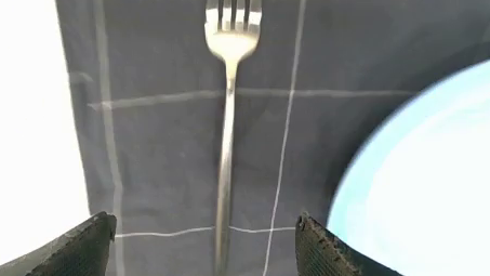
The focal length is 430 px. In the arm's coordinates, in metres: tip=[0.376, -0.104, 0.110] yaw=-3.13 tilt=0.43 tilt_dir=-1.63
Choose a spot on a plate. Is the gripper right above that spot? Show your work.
Plate: at (449, 197)
Going straight down, the gripper lands at: (202, 129)
Offset right in the image ~ 0.148 m
Offset up in the image ~ -0.045 m
Image right, in the arm's axes = (cos(yaw), sin(yaw)) = (cos(-3.13), sin(-3.13)) = (-1.000, -0.012)
Image up, in the arm's axes = (-sin(yaw), cos(yaw)) = (0.012, -1.000)
Move = offset right * image right + offset up * image up = 0.148 * (-1.000, -0.012) + (-0.045) * (0.012, -1.000) = (-0.149, 0.043) m
New position = tip + move = (0.376, -0.104) + (-0.149, 0.043) = (0.227, -0.061) m
Distance to move = sqrt((-0.149)**2 + 0.043**2) = 0.155 m
Lined up (within 0.02 m)? 0.155 >= 0.02, so no
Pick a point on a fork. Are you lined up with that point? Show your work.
Fork: at (233, 27)
Going straight down, the gripper lands at: (202, 129)
Offset right in the image ~ 0.016 m
Offset up in the image ~ 0.054 m
Image right, in the arm's axes = (cos(yaw), sin(yaw)) = (cos(-3.13), sin(-3.13)) = (-1.000, -0.012)
Image up, in the arm's axes = (-sin(yaw), cos(yaw)) = (0.012, -1.000)
Move = offset right * image right + offset up * image up = 0.016 * (-1.000, -0.012) + 0.054 * (0.012, -1.000) = (-0.015, -0.054) m
New position = tip + move = (0.376, -0.104) + (-0.015, -0.054) = (0.361, -0.158) m
Distance to move = sqrt((-0.015)**2 + (-0.054)**2) = 0.056 m
Lined up (within 0.02 m)? 0.056 >= 0.02, so no
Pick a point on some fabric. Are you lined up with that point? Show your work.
Fabric: at (384, 0)
Going straight down, the gripper lands at: (202, 129)
Offset right in the image ~ 0.088 m
Offset up in the image ~ 0.066 m
Image right, in the arm's axes = (cos(yaw), sin(yaw)) = (cos(-3.13), sin(-3.13)) = (-1.000, -0.012)
Image up, in the arm's axes = (-sin(yaw), cos(yaw)) = (0.012, -1.000)
Move = offset right * image right + offset up * image up = 0.088 * (-1.000, -0.012) + 0.066 * (0.012, -1.000) = (-0.087, -0.067) m
New position = tip + move = (0.376, -0.104) + (-0.087, -0.067) = (0.289, -0.171) m
Distance to move = sqrt((-0.087)**2 + (-0.067)**2) = 0.110 m
Lined up (within 0.02 m)? 0.110 >= 0.02, so no
